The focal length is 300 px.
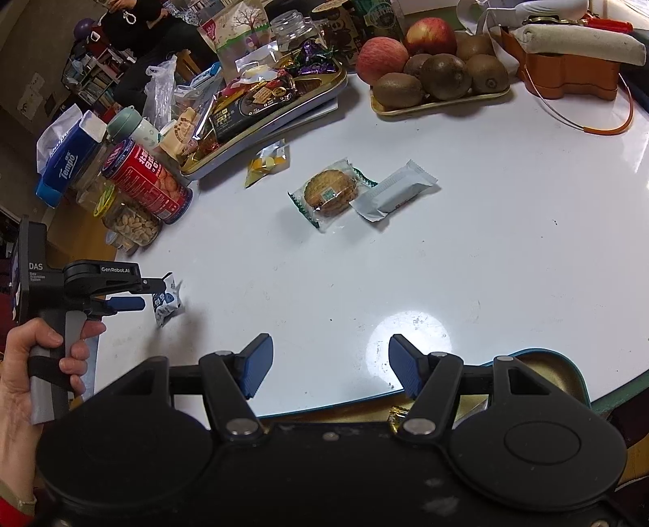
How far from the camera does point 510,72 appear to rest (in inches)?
11.16

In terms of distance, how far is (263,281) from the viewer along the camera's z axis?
12.61 inches

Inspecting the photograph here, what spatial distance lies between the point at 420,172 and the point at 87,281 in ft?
1.112

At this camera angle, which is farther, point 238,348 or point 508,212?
point 238,348

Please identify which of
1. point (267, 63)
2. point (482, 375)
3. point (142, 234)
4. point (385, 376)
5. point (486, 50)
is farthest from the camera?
point (142, 234)

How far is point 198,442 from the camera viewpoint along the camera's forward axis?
4.8cm

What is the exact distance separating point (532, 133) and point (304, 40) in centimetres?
45.0

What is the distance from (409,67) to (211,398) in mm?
409

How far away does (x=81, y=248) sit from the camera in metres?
1.749

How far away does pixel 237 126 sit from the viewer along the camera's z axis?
1.255 ft

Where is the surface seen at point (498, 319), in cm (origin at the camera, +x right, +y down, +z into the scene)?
(12.8, 4.1, 20.8)

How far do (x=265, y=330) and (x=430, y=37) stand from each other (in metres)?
0.418

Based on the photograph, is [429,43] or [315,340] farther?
[429,43]

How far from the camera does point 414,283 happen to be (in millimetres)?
250

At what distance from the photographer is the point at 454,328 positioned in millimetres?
220

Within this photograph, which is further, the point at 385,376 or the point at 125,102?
the point at 125,102

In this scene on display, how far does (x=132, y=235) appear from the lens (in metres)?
0.435

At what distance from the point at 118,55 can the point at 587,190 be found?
3.139 m

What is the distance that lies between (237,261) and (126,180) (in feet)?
0.754

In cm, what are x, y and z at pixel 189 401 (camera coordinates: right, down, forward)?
(-15.9, 15.1, 28.6)

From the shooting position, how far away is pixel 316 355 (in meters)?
0.259

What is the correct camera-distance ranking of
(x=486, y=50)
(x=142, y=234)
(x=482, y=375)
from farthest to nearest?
(x=142, y=234) → (x=486, y=50) → (x=482, y=375)

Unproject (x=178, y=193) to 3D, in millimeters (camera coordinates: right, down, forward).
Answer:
(-253, -118, 443)
